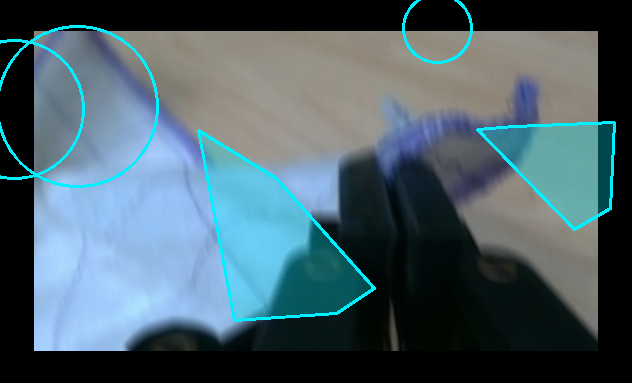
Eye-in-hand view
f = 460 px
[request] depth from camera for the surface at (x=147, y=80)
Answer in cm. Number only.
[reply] 30.8
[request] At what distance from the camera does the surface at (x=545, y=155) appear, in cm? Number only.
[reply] 22.0
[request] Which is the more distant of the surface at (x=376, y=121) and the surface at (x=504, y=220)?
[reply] surface at (x=376, y=121)
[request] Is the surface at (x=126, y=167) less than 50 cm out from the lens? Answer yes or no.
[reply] yes
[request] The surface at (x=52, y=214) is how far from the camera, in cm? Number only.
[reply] 22.6
